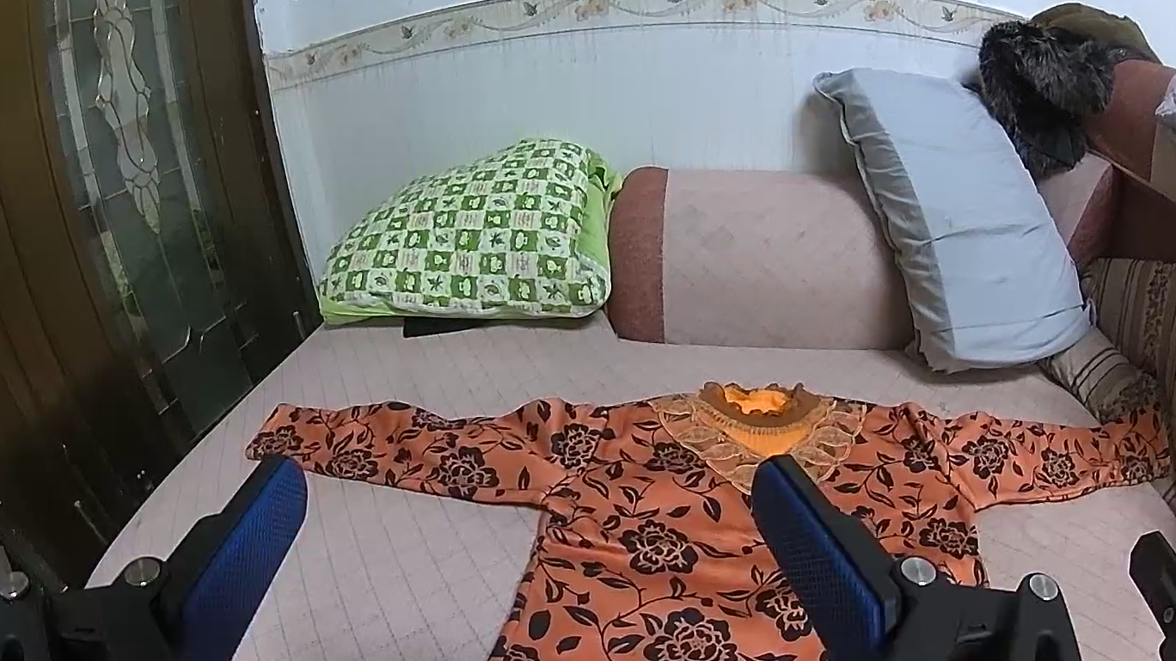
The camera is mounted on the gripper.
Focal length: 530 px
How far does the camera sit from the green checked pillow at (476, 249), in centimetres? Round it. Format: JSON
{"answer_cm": 83}
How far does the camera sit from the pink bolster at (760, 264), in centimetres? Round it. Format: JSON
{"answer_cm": 76}
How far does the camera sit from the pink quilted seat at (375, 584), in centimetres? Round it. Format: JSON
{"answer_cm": 44}
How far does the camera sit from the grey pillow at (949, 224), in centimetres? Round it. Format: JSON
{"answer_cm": 57}
